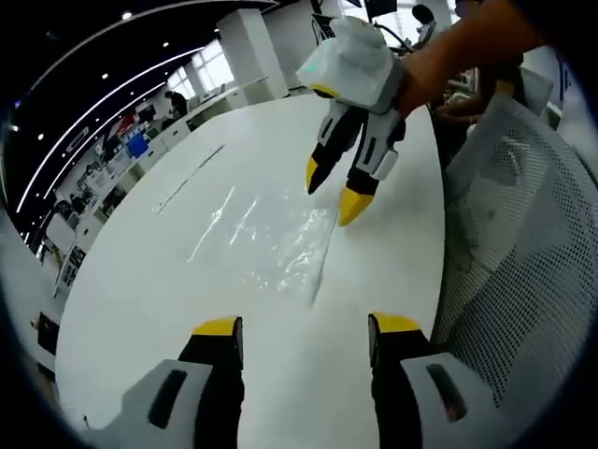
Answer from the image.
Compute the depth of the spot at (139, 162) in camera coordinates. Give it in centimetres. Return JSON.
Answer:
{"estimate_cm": 156.2}
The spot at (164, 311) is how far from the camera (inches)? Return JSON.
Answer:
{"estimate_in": 8.6}
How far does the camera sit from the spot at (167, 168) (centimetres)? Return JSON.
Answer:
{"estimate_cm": 63.6}
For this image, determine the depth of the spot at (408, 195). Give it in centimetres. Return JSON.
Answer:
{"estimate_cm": 24.1}
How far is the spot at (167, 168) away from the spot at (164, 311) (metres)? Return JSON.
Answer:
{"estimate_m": 0.648}
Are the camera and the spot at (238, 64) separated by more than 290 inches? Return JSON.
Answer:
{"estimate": false}
